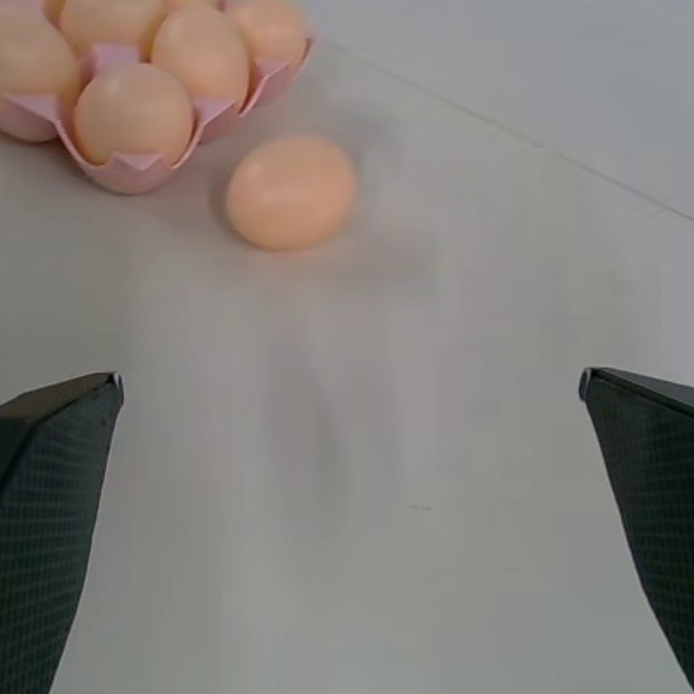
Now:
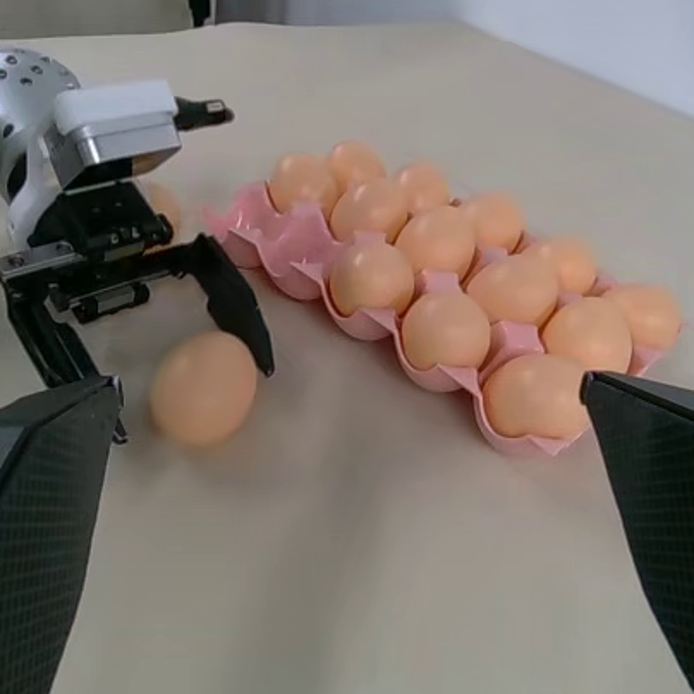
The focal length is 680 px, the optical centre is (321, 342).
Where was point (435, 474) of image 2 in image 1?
[32, 225]
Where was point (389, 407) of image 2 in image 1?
out of view
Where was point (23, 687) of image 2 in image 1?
on the gripper
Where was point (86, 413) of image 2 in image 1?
on the gripper
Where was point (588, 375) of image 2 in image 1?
on the gripper
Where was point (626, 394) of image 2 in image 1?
on the gripper
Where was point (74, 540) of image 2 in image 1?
on the gripper
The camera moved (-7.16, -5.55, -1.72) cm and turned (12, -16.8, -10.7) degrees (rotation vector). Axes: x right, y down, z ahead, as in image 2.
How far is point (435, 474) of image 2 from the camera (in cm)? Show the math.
Same point in image 1: (32, 225)
Lens distortion: small
Corrected for the turn = (32, 225) rotated by (-12, 16.8, 10.7) degrees = (261, 343)
Disparity in x = 261 - 435 = -174 px
Pixels from centre = 261 - 321 = -60 px
Depth = (focal length × move right - pixels from centre × move ahead) / disparity = (680 × (-7.16) - (-60) × (-1.72)) / (-174) = (-4868.8 - 103.2) / (-174) = -4972 / (-174) = 28.6 cm
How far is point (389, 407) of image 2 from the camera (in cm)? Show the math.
Same point in image 1: out of view, so can't triangulate
Depth ≈ 31.4 cm
